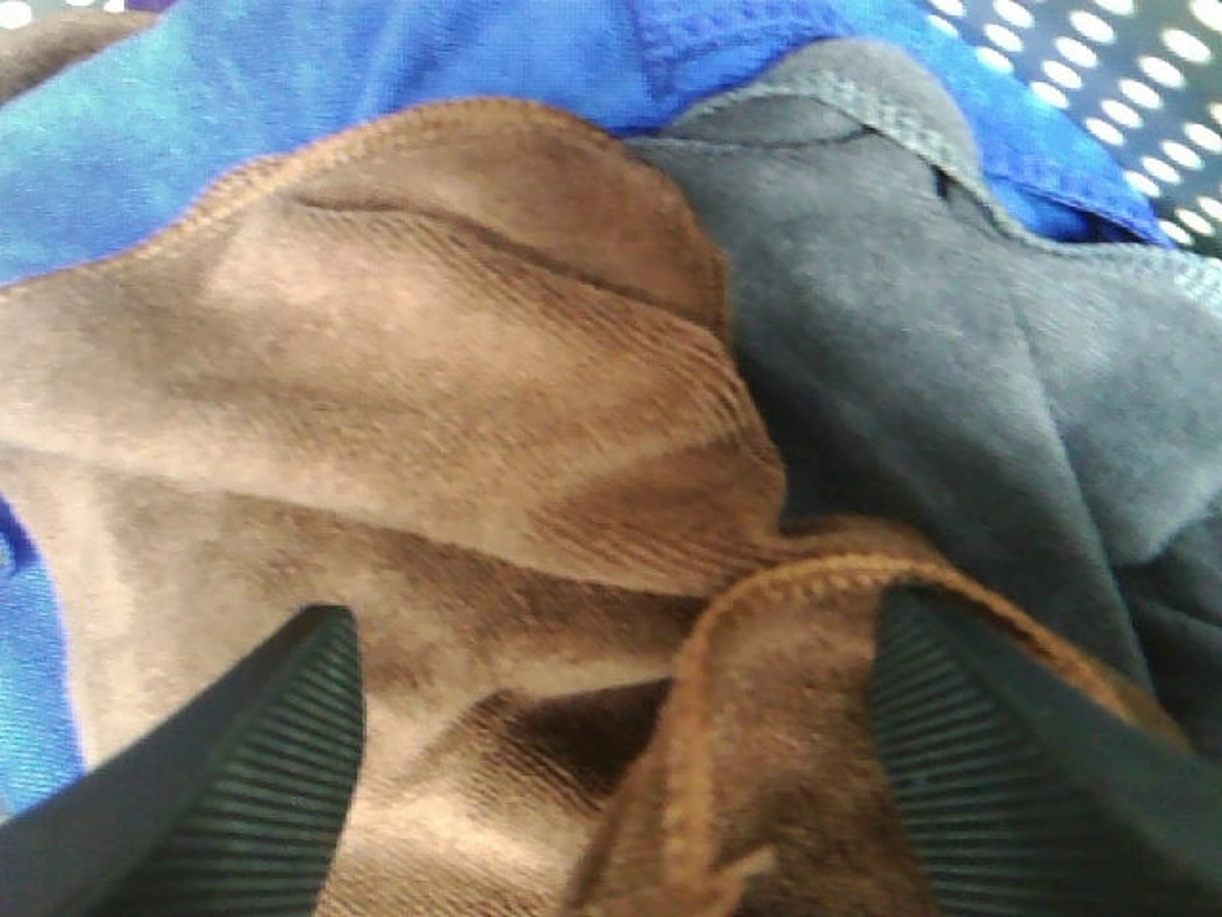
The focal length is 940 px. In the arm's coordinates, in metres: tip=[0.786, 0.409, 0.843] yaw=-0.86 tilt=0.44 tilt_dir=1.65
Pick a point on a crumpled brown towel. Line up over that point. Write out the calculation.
Crumpled brown towel: at (442, 383)
Going straight down, the gripper lands at: (641, 629)
Offset right in the image: about -0.024 m
Offset up in the image: about 0.035 m
Image right, in the arm's axes = (cos(yaw), sin(yaw)) = (cos(-0.86), sin(-0.86)) = (0.652, -0.758)
Image up, in the arm's axes = (-sin(yaw), cos(yaw)) = (0.758, 0.652)
Move = offset right * image right + offset up * image up = -0.024 * (0.652, -0.758) + 0.035 * (0.758, 0.652) = (0.011, 0.041) m
Goal = tip + move = (0.786, 0.409) + (0.011, 0.041) = (0.797, 0.450) m
Length of the move = sqrt(0.011^2 + 0.041^2) = 0.042 m
Lined up before the move (within 0.02 m)? 0.042 >= 0.02, so no
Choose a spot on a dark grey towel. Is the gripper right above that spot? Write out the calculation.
Dark grey towel: at (955, 365)
Going straight down, the gripper lands at: (641, 629)
Offset right in the image: about 0.040 m
Offset up in the image: about 0.038 m
Image right, in the arm's axes = (cos(yaw), sin(yaw)) = (cos(-0.86), sin(-0.86)) = (0.652, -0.758)
Image up, in the arm's axes = (-sin(yaw), cos(yaw)) = (0.758, 0.652)
Move = offset right * image right + offset up * image up = 0.040 * (0.652, -0.758) + 0.038 * (0.758, 0.652) = (0.055, -0.006) m
Goal = tip + move = (0.786, 0.409) + (0.055, -0.006) = (0.841, 0.403) m
Length of the move = sqrt(0.055^2 + (-0.006)^2) = 0.055 m
Lined up (within 0.02 m)? 0.055 >= 0.02, so no
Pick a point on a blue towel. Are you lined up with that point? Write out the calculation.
Blue towel: at (289, 79)
Going straight down, the gripper lands at: (641, 629)
Offset right in the image: about -0.081 m
Offset up in the image: about 0.088 m
Image right, in the arm's axes = (cos(yaw), sin(yaw)) = (cos(-0.86), sin(-0.86)) = (0.652, -0.758)
Image up, in the arm's axes = (-sin(yaw), cos(yaw)) = (0.758, 0.652)
Move = offset right * image right + offset up * image up = -0.081 * (0.652, -0.758) + 0.088 * (0.758, 0.652) = (0.014, 0.119) m
Goal = tip + move = (0.786, 0.409) + (0.014, 0.119) = (0.800, 0.528) m
Length of the move = sqrt(0.014^2 + 0.119^2) = 0.120 m
Lined up (within 0.02 m)? 0.120 >= 0.02, so no
